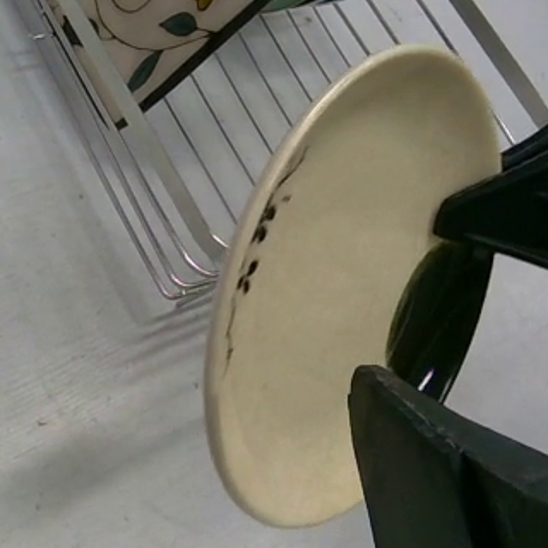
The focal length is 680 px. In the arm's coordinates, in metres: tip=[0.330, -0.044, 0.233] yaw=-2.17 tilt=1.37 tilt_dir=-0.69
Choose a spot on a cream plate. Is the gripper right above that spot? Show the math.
Cream plate: pixel (333, 237)
Spot straight below the gripper: (10, 523)
Offset right in the image: about 0.064 m
Offset up in the image: about 0.063 m
Image right, in the arm's axes = (cos(yaw), sin(yaw)) = (cos(-2.17), sin(-2.17)) = (-0.564, -0.826)
Image up, in the arm's axes = (-sin(yaw), cos(yaw)) = (0.826, -0.564)
Move = offset right * image right + offset up * image up = 0.064 * (-0.564, -0.826) + 0.063 * (0.826, -0.564) = (0.016, -0.088) m
New position = tip + move = (0.330, -0.044) + (0.016, -0.088) = (0.346, -0.132) m
Distance to move = sqrt(0.016^2 + (-0.088)^2) = 0.089 m
Lined up (within 0.02 m)? 0.089 >= 0.02, so no
